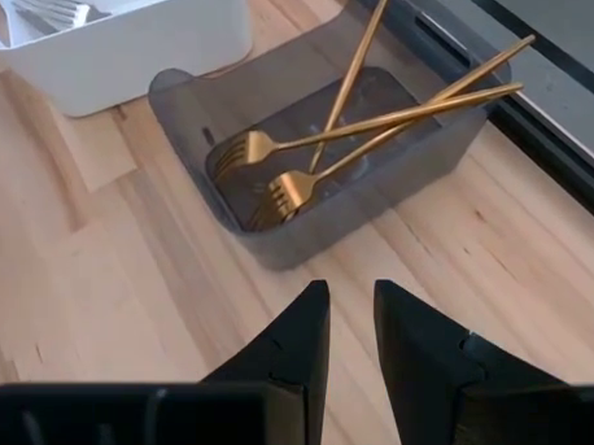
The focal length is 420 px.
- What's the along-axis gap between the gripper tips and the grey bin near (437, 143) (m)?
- ~0.156 meters
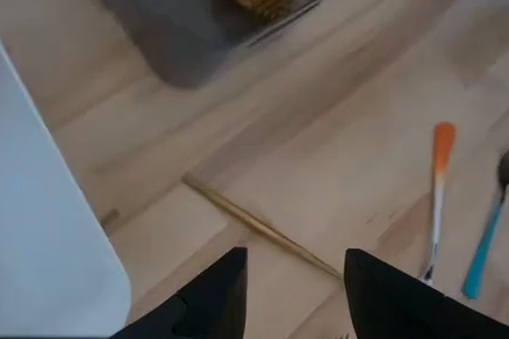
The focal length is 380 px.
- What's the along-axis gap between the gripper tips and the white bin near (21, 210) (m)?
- ~0.100 meters
